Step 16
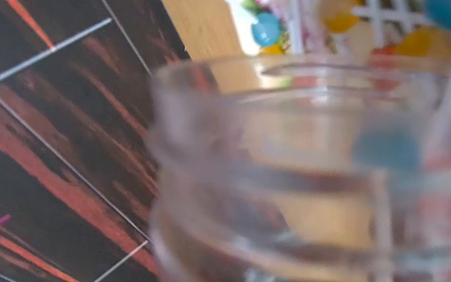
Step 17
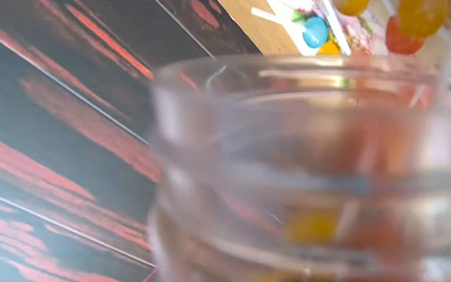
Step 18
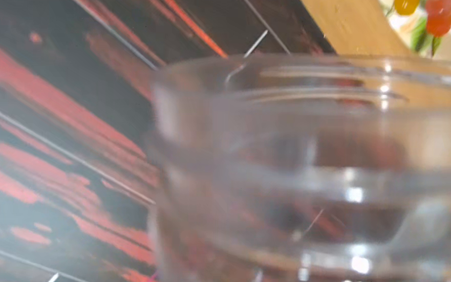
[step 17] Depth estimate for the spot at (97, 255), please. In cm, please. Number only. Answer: 43.8
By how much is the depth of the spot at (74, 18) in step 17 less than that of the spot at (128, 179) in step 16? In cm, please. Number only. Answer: 6.5
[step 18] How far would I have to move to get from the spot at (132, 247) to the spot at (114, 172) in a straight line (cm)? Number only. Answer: 9.6
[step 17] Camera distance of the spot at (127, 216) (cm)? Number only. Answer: 43.1
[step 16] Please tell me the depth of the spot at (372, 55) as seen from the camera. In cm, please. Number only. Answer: 11.0
